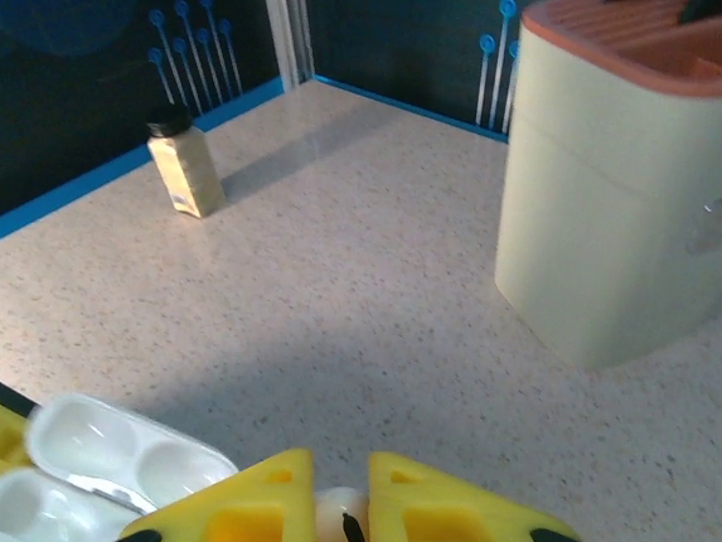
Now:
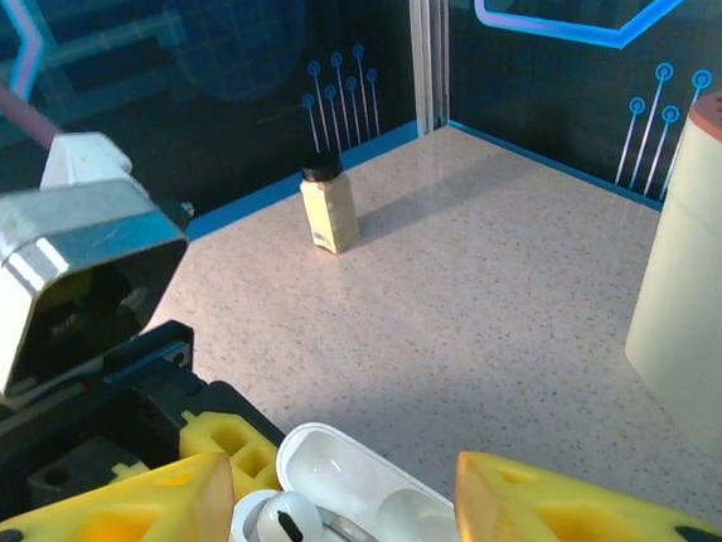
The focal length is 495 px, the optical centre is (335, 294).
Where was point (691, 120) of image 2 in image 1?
[525, 27]
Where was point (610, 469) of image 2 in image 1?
[488, 396]
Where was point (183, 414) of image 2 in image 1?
moved
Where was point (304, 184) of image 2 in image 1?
[152, 142]
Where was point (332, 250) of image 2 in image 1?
[195, 214]
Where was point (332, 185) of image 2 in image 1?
[183, 141]
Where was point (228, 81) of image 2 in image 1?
[53, 32]
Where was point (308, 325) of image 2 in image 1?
[172, 296]
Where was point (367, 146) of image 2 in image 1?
[230, 106]
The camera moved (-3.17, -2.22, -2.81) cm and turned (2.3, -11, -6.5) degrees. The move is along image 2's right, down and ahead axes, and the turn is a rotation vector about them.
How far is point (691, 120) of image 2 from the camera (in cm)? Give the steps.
Match in image 1: (525, 27)
Lens distortion: small
Corrected for the turn = (525, 27) rotated by (-2.3, 11, 6.5) degrees = (670, 56)
Disparity in y = 56 − 120 = -64 px
Pixels from centre = 56 − 294 = -238 px
Depth = (focal length × move down − pixels from centre × move ahead) / disparity = (495 × (-2.22) − (-238) × (-2.81)) / (-64) = (-1098.9 − 668.78) / (-64) = -1767.68 / (-64) = 27.6 cm
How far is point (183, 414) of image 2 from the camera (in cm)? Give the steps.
Match in image 1: it moved, so can't triangulate
Depth by eye ≈ 14.6 cm
